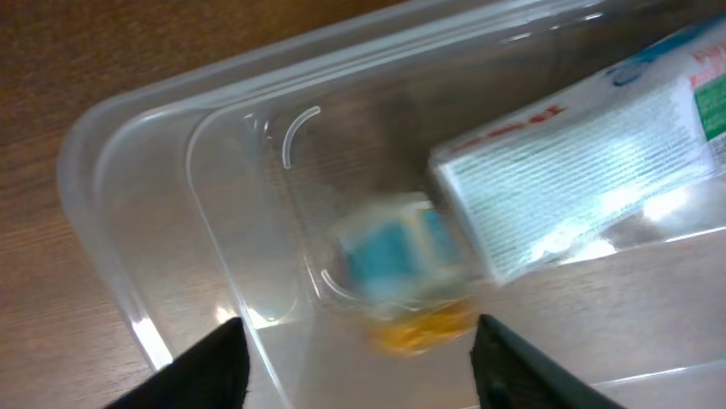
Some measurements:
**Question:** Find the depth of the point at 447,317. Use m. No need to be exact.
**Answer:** It's roughly 0.20 m from the lens.

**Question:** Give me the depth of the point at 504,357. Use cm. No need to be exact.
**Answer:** Depth: 7 cm.

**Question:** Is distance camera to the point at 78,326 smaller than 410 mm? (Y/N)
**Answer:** Y

